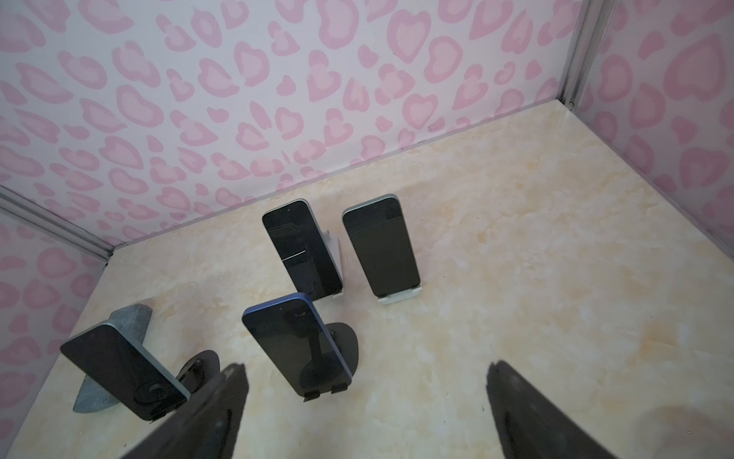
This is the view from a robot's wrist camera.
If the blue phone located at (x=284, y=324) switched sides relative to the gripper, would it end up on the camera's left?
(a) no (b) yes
a
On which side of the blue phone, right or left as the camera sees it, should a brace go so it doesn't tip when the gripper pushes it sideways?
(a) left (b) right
a
